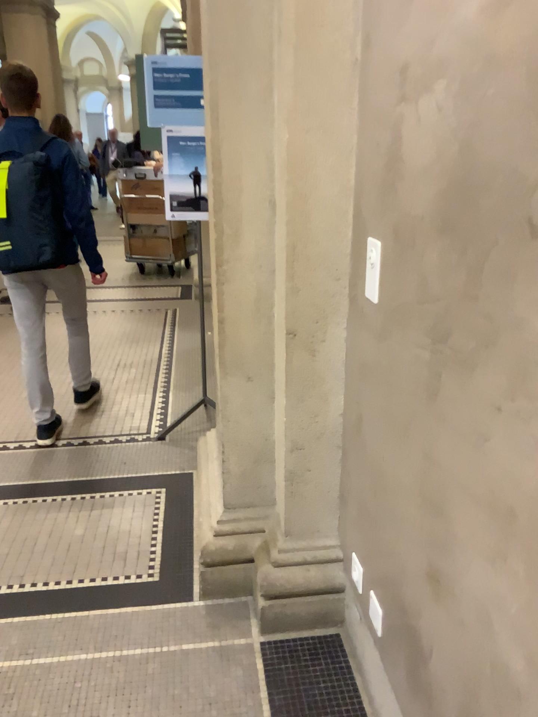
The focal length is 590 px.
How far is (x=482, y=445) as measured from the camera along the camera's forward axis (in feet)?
2.95

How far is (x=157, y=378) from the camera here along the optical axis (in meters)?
3.83

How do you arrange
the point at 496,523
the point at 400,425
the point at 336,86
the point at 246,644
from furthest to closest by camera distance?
the point at 246,644, the point at 336,86, the point at 400,425, the point at 496,523

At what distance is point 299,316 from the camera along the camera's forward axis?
161 centimetres

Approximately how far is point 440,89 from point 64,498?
2234 mm

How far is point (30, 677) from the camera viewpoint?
1.71 meters

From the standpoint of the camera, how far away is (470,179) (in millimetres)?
892

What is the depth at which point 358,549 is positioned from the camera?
5.40 feet

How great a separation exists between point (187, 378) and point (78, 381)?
664 millimetres

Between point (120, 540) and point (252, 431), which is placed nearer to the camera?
point (252, 431)

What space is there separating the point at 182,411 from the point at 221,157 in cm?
195

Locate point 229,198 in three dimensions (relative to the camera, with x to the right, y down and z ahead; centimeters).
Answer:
(-11, -44, 166)

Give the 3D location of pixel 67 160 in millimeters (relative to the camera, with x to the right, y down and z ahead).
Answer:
(-950, -922, 2777)

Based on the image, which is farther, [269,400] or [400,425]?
[269,400]

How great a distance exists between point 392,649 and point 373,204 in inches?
41.0

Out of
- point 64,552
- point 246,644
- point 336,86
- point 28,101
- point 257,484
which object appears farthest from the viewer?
point 28,101

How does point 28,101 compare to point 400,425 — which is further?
point 28,101

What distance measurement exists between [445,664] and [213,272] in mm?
1155

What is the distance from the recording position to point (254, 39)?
1.53 m

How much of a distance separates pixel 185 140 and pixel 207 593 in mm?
1995

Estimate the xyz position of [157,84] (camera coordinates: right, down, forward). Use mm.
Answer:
(-505, -1214, 2643)

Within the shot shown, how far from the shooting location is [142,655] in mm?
1780

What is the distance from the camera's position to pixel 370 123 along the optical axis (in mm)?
1347
